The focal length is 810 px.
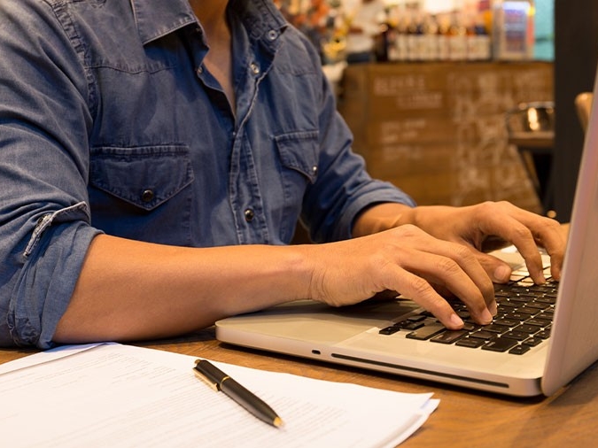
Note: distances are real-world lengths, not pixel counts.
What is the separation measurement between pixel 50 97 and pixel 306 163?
453 mm

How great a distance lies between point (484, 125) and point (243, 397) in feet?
15.1

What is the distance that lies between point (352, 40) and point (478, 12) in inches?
46.5

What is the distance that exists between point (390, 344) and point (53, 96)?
45cm

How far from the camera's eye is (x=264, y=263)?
2.40 feet

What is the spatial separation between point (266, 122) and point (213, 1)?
18 cm

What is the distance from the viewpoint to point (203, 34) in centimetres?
101

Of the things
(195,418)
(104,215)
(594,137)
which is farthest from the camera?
(104,215)

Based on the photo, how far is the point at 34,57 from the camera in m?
0.83

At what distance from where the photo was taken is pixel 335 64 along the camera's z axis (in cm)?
458

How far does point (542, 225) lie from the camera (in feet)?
2.83

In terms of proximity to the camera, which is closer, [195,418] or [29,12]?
[195,418]

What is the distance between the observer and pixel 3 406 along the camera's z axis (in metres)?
0.56

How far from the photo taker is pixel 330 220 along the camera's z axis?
1322mm

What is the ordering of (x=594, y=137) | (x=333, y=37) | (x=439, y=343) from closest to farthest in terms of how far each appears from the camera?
1. (x=594, y=137)
2. (x=439, y=343)
3. (x=333, y=37)

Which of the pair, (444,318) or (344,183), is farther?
(344,183)

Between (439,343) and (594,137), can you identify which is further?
(439,343)

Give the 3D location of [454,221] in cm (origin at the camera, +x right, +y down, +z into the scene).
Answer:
(18, 0, 96)

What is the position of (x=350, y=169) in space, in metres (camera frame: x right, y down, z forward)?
(0.08, -0.09, 1.33)

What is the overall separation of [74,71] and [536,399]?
60 cm

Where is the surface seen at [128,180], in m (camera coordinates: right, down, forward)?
(-0.20, -0.05, 0.97)

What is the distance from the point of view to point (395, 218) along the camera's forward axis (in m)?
1.15

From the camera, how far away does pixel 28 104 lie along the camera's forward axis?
31.4 inches
